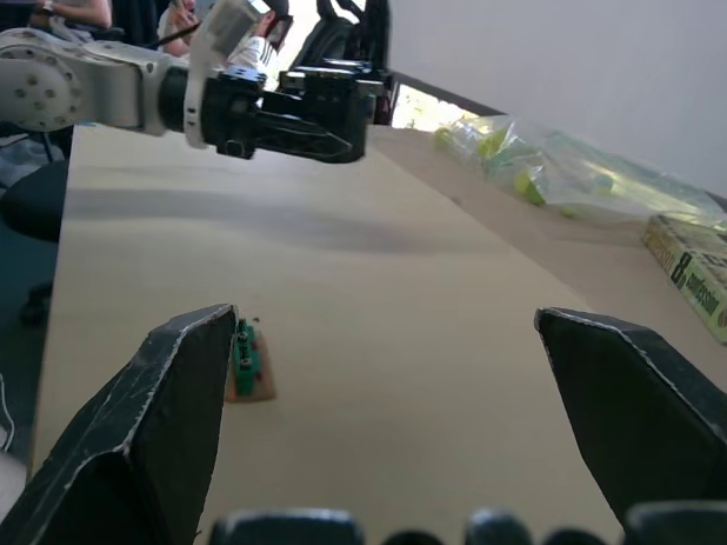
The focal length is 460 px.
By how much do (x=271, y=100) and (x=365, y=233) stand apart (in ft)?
0.433

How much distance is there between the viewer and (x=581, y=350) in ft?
0.288

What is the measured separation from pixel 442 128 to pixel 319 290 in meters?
0.527

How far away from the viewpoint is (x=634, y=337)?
0.249ft

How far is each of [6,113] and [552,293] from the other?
428 mm

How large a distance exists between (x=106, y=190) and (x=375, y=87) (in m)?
0.231

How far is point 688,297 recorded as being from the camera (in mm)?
415

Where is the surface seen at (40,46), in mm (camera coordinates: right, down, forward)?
(-222, -155, 309)

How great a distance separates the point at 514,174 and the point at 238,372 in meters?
0.510

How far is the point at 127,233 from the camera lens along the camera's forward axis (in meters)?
0.320

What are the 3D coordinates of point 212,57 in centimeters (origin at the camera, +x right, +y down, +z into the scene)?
(-10.8, -15.3, 32.2)

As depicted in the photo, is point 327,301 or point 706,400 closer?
point 706,400

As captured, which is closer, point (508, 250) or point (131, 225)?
point (131, 225)

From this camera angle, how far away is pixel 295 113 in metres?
0.333

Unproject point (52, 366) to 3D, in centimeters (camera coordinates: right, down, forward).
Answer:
(-14.5, 4.4, 21.2)

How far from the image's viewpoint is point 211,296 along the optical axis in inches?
10.96

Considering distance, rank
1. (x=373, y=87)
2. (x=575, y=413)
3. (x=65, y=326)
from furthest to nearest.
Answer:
(x=373, y=87)
(x=65, y=326)
(x=575, y=413)

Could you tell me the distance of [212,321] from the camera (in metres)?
0.090

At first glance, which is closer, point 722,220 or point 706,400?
point 706,400

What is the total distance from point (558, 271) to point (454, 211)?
134mm

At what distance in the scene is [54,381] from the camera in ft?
0.675

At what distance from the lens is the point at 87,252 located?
0.961ft

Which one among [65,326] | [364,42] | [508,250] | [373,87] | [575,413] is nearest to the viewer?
[575,413]
